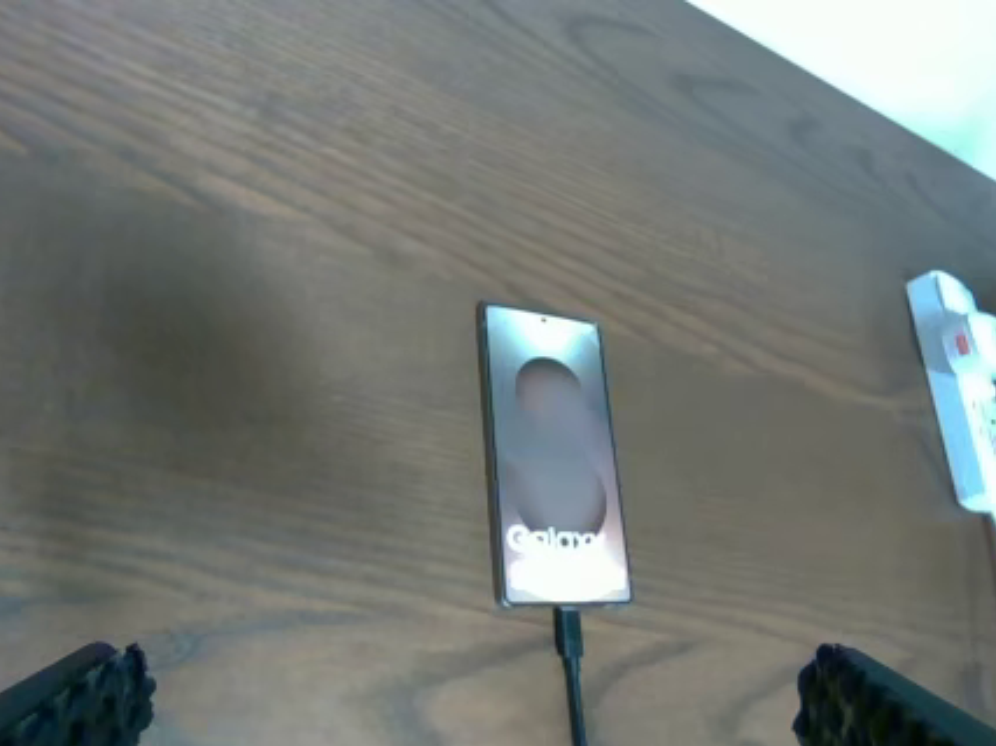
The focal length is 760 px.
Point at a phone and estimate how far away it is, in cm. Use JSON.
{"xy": [544, 392], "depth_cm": 41.1}
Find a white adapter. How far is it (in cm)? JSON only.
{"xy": [969, 348], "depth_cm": 58.7}
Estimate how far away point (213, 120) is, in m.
0.371
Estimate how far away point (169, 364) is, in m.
0.321
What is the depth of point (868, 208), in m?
0.670
